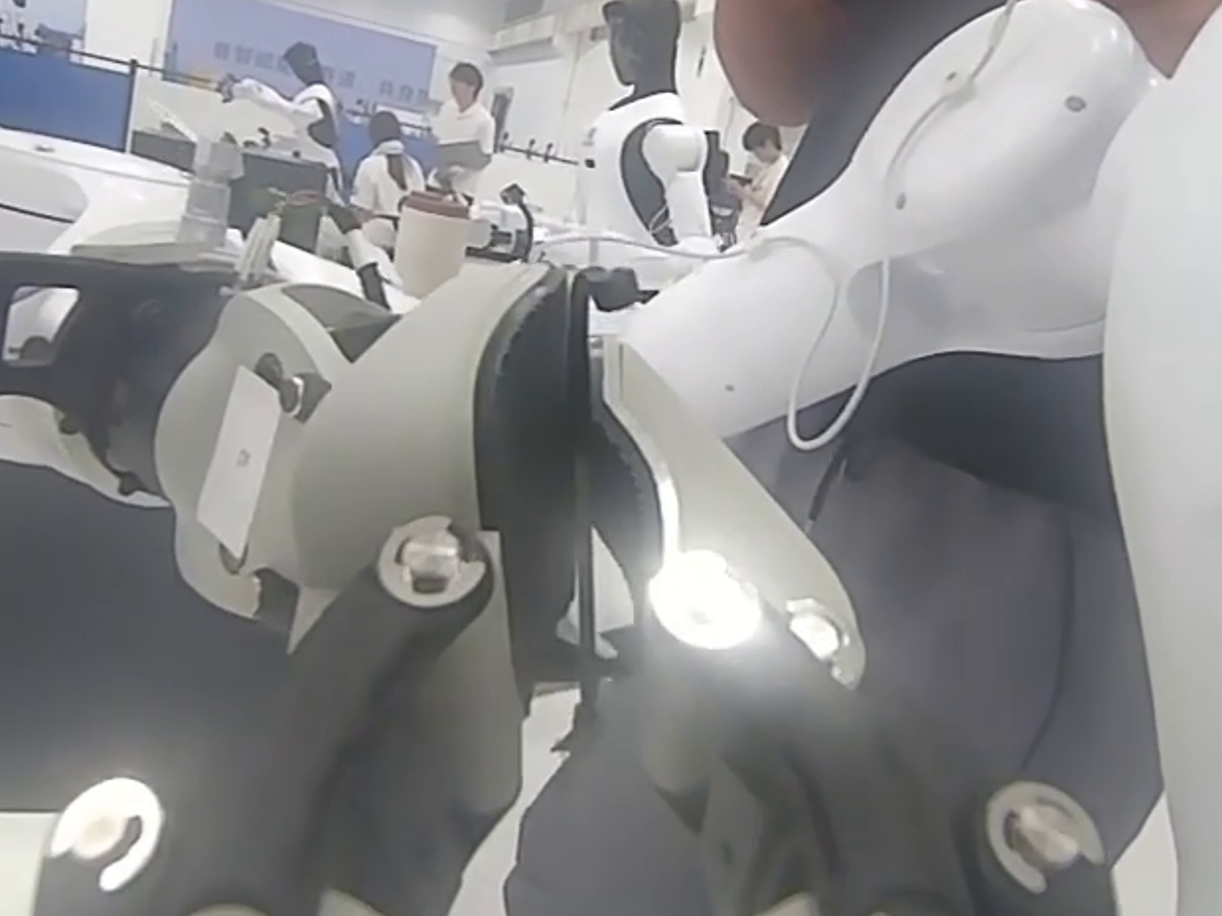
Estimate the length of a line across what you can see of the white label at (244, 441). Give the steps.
Real span ≈ 3.9 cm
Opposite edges: (217, 542), (261, 380)
Span in pixels = √((261 − 217)² + (542 − 380)²) = 168 px
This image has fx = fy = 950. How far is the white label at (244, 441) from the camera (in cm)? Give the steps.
Depth = focal length × real span / span in pixels = 950 × 3.9 / 168 = 22.1 cm
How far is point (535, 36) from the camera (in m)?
6.827
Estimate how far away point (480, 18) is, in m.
7.155
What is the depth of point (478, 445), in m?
0.114
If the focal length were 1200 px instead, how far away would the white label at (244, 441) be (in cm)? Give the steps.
Depth = focal length × real span / span in pixels = 1200 × 3.9 / 168 = 27.9 cm
